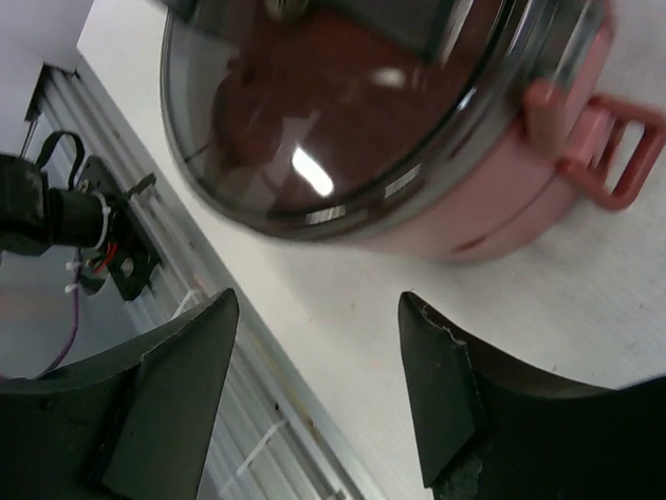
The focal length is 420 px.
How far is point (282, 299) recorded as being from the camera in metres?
0.32

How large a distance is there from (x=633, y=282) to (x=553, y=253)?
0.04 m

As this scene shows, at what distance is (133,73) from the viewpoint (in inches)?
18.88

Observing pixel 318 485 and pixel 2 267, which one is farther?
pixel 2 267

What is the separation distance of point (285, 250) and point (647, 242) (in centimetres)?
22.6

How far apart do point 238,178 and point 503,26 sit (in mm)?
96

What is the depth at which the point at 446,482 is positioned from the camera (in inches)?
3.40

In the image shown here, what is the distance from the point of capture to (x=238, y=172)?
0.497 ft

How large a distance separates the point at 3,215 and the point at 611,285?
45.1 centimetres

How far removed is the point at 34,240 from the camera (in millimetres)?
389

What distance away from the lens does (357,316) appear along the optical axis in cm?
28.0

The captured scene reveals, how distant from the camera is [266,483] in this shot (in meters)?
0.32

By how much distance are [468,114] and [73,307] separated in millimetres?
568

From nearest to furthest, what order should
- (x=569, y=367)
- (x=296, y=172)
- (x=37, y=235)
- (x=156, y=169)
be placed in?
(x=296, y=172), (x=569, y=367), (x=37, y=235), (x=156, y=169)

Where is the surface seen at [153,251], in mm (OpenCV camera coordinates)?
(-186, 1, 430)

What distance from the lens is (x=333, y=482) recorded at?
0.933 feet

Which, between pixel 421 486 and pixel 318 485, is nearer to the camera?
pixel 421 486

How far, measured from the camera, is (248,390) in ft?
1.11

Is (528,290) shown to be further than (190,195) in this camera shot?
No

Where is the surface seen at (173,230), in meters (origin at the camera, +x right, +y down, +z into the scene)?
(-0.162, -0.019, 0.421)

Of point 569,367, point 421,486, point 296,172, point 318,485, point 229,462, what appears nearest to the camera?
point 296,172

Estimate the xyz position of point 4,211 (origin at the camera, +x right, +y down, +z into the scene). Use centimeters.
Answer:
(-28.5, -3.3, 35.7)

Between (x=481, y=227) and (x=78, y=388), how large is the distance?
145 mm
